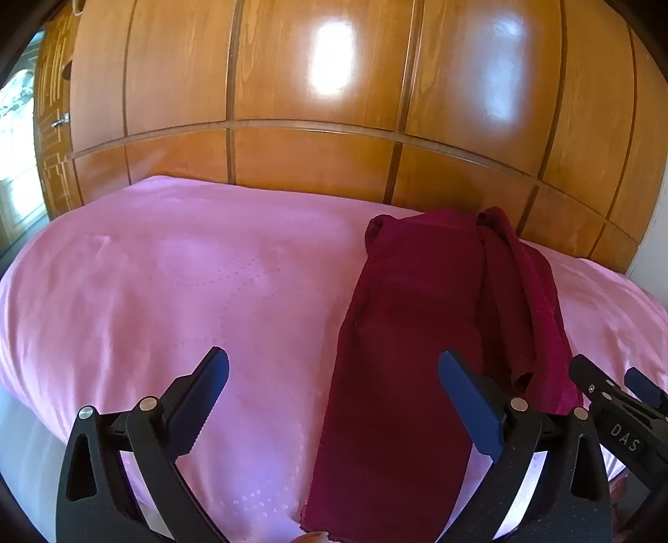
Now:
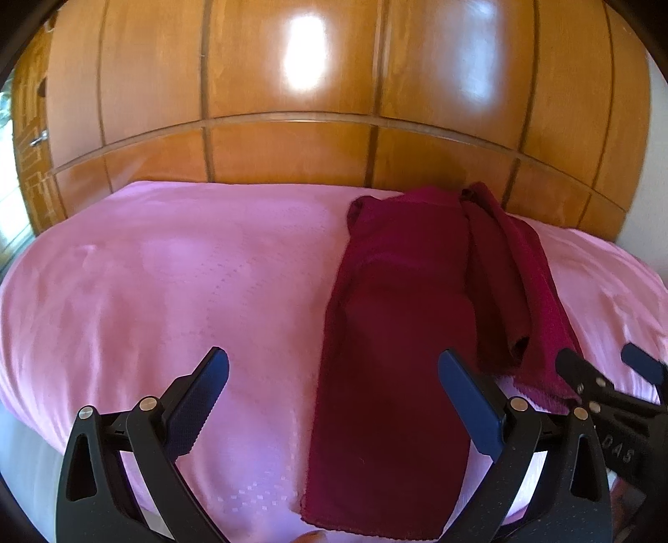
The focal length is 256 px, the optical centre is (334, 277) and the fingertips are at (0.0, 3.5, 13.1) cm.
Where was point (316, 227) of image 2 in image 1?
[334, 242]
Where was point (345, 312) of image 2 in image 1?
[359, 332]
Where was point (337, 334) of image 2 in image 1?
[349, 353]
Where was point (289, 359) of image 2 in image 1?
[300, 374]
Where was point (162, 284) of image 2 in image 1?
[177, 286]
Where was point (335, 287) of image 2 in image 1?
[350, 306]
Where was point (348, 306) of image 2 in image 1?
[362, 326]
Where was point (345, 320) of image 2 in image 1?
[358, 340]
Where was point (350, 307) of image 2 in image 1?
[364, 327]
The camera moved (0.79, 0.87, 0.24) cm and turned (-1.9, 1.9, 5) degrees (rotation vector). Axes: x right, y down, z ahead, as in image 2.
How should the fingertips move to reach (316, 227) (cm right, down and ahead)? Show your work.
In image 1: (334, 242)
Lens distortion: small
Corrected for the turn = (334, 242) rotated by (1.9, -1.9, -5) degrees = (322, 234)
Parallax in y = 234 - 227 = 7 px, too small to triangulate
Estimated depth ≈ 32.6 cm
Right of the camera = (x - centre x) * depth / focal length = (316 - 334) * 32.6 / 256 = -2.3 cm
Down from the camera = (y - centre y) * depth / focal length = (227 - 277) * 32.6 / 256 = -6.4 cm
Offset = (right, down, depth) - fingertips = (-2.3, -6.4, 32.6) - (0.0, 3.5, 13.1) = (-2.3, -9.9, 19.5) cm
If I closed now, would that point be between the fingertips? no
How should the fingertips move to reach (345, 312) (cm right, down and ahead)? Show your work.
In image 1: (359, 332)
Lens distortion: small
Corrected for the turn = (359, 332) rotated by (1.9, -1.9, -5) degrees = (355, 321)
Parallax in x = 355 - 345 = 10 px
Pixels from centre = 355 - 334 = 21 px
Depth = (focal length * move right - pixels from centre * move ahead) / parallax = (256 * 0.79 - 21 * 0.24) / 10 = (202.24 - 5.04) / 10 = 197.2 / 10 = 19.7 cm
Right of the camera = (x - centre x) * depth / focal length = (345 - 334) * 19.7 / 256 = 0.8 cm
Down from the camera = (y - centre y) * depth / focal length = (312 - 277) * 19.7 / 256 = 2.7 cm
Offset = (right, down, depth) - fingertips = (0.8, 2.7, 19.7) - (0.0, 3.5, 13.1) = (0.8, -0.8, 6.6) cm
If I closed now, would that point be between the fingertips? no
